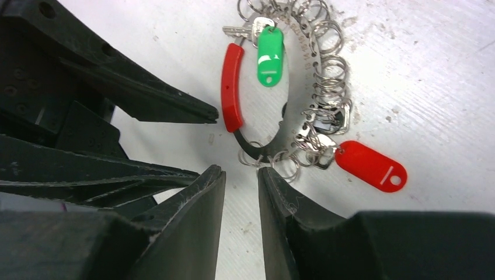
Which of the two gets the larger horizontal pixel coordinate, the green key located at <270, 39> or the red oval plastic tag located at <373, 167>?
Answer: the red oval plastic tag
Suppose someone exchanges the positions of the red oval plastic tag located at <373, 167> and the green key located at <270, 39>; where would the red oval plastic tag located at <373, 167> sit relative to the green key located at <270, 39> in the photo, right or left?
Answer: left
